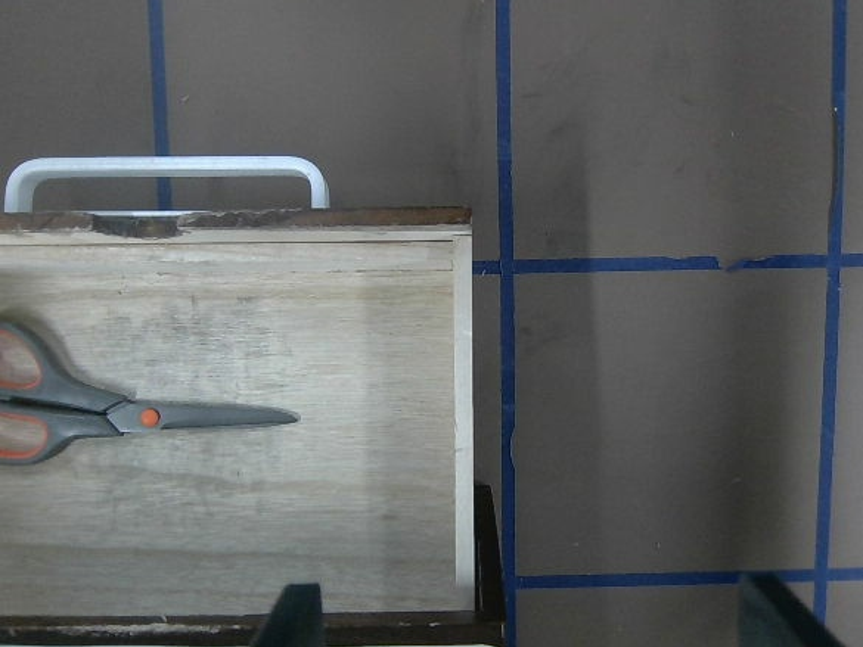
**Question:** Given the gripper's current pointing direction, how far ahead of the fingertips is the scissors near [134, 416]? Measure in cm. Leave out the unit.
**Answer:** 22.4

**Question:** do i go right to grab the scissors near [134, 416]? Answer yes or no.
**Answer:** no

